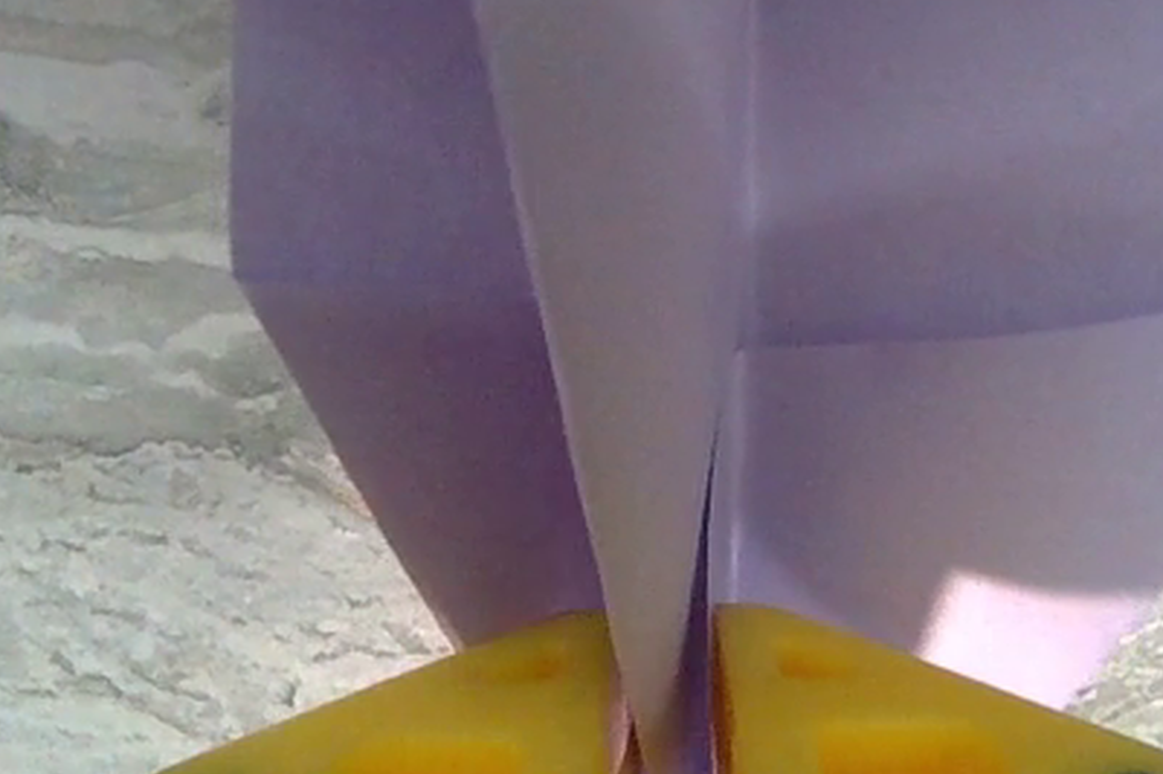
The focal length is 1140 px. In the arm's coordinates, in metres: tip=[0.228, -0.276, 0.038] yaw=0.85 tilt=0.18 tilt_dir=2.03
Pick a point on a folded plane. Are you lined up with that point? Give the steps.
Folded plane: pixel (865, 65)
Spot straight below the gripper: (662, 667)
Gap right in the picture ~ 0.018 m
Gap up in the picture ~ 0.048 m
Picture right, in the arm's axes = (cos(yaw), sin(yaw)) = (cos(0.85), sin(0.85)) = (0.660, 0.751)
Picture up, in the arm's axes = (-sin(yaw), cos(yaw)) = (-0.751, 0.660)
Move = gap right * picture right + gap up * picture up = 0.018 * (0.660, 0.751) + 0.048 * (-0.751, 0.660) = (-0.024, 0.045) m
Target = tip + move = (0.228, -0.276) + (-0.024, 0.045) = (0.204, -0.231) m
Distance to move = sqrt((-0.024)**2 + 0.045**2) = 0.051 m
Lined up (within 0.02 m)? 0.051 >= 0.02, so no
